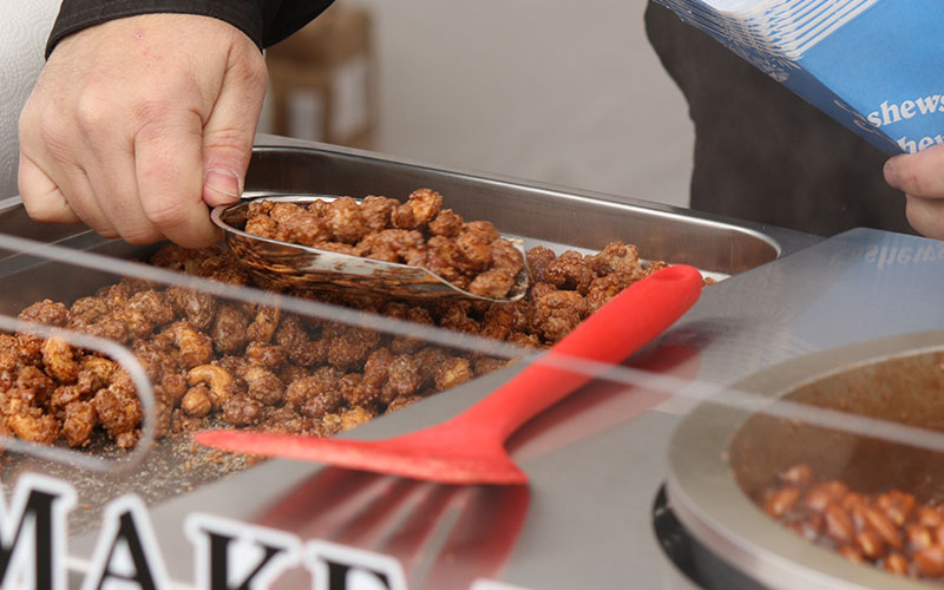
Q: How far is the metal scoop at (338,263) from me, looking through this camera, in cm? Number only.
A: 75.2
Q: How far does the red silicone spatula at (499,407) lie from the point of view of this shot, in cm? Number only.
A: 58.8
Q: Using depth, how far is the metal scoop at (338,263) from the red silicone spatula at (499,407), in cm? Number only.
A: 19.4
